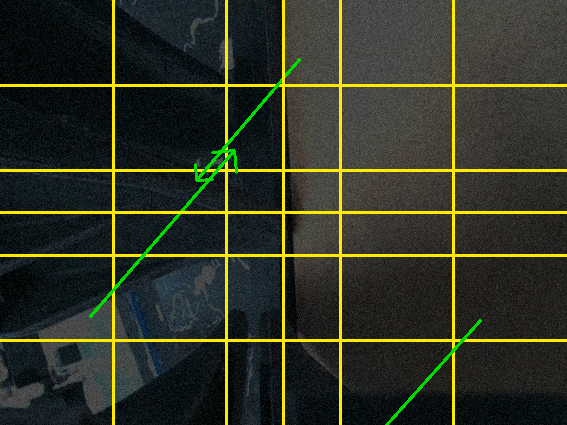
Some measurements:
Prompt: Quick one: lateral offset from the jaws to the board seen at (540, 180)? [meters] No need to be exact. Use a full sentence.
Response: Centering the tool tip on the board seen at (540, 180) calls for a sideways translation of 0.05 meters right.

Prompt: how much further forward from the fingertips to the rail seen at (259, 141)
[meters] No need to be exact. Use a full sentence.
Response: Along the tool axis, the rail seen at (259, 141) sits beyond the tool tip by 0.03 meters.

